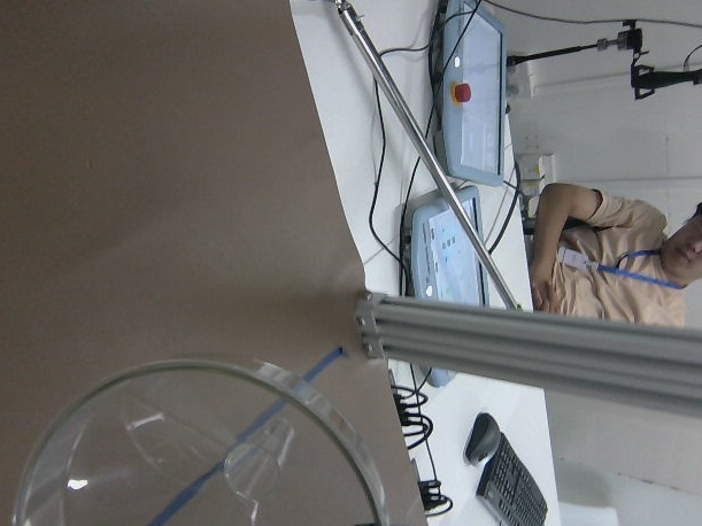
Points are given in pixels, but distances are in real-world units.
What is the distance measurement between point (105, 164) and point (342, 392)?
0.32 m

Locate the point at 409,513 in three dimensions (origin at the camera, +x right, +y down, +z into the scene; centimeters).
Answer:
(7.1, 30.5, 64.5)

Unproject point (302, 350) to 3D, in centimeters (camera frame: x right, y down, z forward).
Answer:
(-4.4, 8.0, 48.1)

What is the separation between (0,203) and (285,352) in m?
0.25

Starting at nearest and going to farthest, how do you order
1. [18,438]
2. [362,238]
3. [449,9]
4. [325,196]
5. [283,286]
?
[18,438] < [283,286] < [325,196] < [362,238] < [449,9]

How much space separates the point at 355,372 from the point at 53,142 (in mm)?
358

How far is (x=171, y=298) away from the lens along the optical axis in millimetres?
363

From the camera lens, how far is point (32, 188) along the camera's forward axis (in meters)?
0.29

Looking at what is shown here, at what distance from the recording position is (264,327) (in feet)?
1.44

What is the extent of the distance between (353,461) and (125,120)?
0.26 meters

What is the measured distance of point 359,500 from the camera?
20.0 cm

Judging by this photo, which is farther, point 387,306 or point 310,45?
point 310,45

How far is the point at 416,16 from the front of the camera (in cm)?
79.3

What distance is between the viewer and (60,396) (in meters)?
0.31

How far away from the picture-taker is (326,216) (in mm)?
505

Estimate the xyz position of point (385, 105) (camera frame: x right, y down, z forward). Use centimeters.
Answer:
(4.7, -21.8, 73.9)

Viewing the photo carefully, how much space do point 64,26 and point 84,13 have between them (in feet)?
0.05

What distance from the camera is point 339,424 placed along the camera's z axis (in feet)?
0.66

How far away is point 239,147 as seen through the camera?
408mm

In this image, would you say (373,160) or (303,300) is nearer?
(303,300)

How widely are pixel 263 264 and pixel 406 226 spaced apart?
14.67 inches

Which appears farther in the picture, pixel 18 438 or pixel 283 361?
pixel 283 361

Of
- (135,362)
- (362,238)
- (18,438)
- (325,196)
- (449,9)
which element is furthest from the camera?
(449,9)
